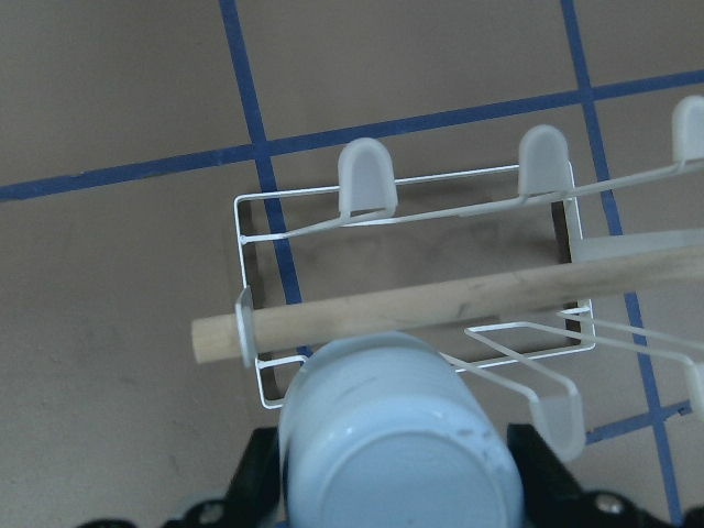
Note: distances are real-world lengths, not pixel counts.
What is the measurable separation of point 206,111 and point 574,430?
272mm

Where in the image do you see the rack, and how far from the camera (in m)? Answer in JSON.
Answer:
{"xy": [385, 182], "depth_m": 0.179}

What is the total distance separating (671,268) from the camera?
6.95 inches

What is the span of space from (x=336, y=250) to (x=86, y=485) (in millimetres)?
209

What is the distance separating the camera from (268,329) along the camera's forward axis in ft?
0.506

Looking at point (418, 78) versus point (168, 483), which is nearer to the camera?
point (168, 483)

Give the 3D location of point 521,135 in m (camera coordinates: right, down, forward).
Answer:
(0.118, -0.090, 0.360)

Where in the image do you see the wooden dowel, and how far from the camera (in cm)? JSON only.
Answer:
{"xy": [440, 303], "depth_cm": 16.4}

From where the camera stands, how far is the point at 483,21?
358mm

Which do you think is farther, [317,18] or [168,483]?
[317,18]

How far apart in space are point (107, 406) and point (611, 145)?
383 millimetres

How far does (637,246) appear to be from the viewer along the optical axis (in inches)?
11.71

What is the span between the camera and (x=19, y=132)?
305 millimetres

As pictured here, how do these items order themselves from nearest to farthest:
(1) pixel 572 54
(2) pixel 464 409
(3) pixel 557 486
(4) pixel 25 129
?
(3) pixel 557 486 < (2) pixel 464 409 < (4) pixel 25 129 < (1) pixel 572 54

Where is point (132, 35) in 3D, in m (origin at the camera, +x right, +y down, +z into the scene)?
(-0.138, -0.142, 0.318)

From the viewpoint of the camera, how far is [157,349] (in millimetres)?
316

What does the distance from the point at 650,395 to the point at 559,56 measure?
0.255 m

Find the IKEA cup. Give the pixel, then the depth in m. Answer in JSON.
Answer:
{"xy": [396, 441], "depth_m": 0.129}

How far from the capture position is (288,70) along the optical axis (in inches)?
13.14

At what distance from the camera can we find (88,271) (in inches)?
12.22
